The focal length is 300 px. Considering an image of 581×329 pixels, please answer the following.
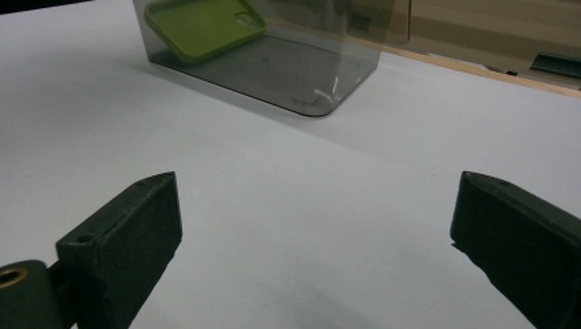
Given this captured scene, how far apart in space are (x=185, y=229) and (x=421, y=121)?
21.6 centimetres

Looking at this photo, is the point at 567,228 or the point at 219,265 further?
the point at 219,265

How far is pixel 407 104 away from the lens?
0.285 m

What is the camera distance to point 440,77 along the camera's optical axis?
343 mm

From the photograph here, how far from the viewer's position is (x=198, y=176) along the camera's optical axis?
0.193 meters

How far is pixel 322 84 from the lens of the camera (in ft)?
0.778

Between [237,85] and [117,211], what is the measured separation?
0.223 metres

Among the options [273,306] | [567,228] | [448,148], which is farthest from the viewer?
[448,148]

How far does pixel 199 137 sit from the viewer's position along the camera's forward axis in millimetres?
226

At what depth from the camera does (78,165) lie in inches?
7.63

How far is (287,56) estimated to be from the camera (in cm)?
23.0

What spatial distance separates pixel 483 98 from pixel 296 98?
0.205 metres

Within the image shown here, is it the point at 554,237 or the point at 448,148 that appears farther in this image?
the point at 448,148

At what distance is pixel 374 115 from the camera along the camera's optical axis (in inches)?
10.49

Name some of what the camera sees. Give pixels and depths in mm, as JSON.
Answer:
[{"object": "phone case", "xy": [207, 25], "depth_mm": 253}, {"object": "box", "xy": [302, 70], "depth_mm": 229}]

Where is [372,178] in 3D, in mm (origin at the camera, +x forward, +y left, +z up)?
(201, -56, -9)

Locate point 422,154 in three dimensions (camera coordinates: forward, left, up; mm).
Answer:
(226, -102, 8)

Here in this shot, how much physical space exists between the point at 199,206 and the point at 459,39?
1383 millimetres
